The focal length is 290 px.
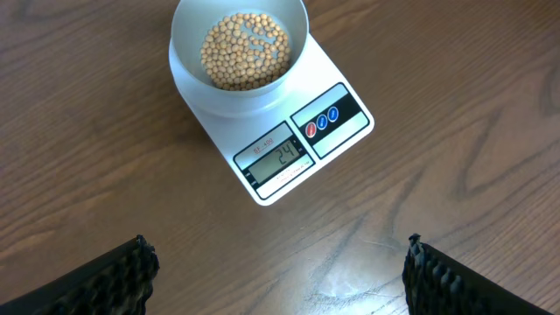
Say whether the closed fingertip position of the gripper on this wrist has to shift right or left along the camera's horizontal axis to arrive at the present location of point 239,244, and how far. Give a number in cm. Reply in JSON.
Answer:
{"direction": "left", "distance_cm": 4.4}

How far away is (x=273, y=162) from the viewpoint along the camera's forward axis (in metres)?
0.293

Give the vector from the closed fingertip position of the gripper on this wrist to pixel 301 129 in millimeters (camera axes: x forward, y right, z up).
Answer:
(202, 21, 64)

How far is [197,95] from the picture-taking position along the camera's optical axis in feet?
0.864

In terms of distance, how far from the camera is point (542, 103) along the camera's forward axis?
1.038 ft

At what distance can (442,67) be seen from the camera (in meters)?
0.325

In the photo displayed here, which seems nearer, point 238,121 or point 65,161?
point 238,121

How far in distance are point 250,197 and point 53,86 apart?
0.266 meters

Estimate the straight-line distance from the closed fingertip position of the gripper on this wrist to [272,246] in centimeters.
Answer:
21.2

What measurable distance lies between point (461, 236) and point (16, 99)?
1.712 feet

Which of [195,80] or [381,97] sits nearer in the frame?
[195,80]

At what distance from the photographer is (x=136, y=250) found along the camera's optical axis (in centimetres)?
9.1

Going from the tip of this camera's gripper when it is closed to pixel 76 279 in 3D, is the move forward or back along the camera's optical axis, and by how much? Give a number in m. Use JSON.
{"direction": "back", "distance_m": 0.029}

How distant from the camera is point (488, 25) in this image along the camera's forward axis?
332mm

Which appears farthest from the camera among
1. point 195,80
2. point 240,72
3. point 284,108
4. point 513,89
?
point 513,89

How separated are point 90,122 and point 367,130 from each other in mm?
311

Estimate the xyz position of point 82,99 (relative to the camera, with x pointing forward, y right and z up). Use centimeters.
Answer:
(32.6, -23.1, 6.8)

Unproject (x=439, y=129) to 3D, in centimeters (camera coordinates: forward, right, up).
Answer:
(31.4, 17.5, 3.1)

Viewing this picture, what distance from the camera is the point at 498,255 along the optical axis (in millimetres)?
293

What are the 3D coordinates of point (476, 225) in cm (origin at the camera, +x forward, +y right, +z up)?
(29.8, 20.6, -7.2)

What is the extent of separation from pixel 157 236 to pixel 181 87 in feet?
0.519

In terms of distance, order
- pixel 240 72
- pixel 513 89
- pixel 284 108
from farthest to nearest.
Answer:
1. pixel 513 89
2. pixel 284 108
3. pixel 240 72

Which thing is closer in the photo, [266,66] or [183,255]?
[266,66]

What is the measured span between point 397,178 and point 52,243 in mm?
378

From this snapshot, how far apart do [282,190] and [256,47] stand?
5.70 inches

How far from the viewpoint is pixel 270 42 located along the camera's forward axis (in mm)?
281

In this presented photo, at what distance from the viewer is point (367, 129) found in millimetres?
301
